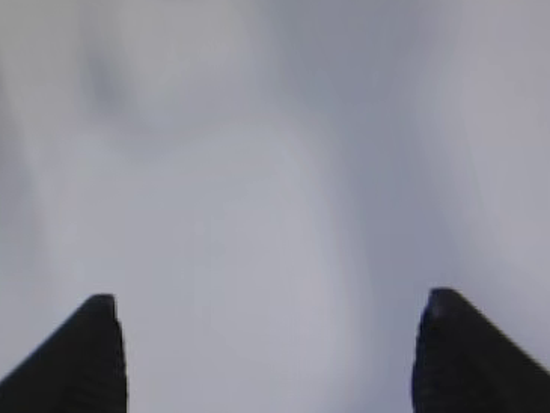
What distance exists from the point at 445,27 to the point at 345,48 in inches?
1.61

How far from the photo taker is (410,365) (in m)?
0.326

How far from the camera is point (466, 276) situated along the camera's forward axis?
31.7cm

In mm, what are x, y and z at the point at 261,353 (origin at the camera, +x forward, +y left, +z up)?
(330, 6, -64)

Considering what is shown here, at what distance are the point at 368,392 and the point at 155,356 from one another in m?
0.095

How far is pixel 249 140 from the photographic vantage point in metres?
0.311

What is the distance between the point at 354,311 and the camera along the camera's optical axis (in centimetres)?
32.3

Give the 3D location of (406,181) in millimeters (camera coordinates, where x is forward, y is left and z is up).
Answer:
(310, -55, 11)

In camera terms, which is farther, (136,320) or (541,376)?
(136,320)

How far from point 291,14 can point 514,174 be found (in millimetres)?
113

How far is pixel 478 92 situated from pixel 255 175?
0.098m

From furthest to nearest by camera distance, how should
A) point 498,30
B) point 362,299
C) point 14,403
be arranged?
point 362,299
point 498,30
point 14,403

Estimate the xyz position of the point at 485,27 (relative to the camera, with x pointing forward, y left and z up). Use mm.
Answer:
(295, -85, 72)

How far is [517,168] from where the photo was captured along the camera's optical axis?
306 millimetres

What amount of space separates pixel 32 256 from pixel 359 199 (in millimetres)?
145

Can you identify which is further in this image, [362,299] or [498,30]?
[362,299]

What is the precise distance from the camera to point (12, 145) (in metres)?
0.318

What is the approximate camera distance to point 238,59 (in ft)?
0.997

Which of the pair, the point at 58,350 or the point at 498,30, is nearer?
the point at 58,350

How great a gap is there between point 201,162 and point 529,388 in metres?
0.237

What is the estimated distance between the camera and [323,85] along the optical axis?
0.997 feet

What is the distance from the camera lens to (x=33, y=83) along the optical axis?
0.312 metres

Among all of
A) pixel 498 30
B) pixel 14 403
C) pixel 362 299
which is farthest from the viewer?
pixel 362 299
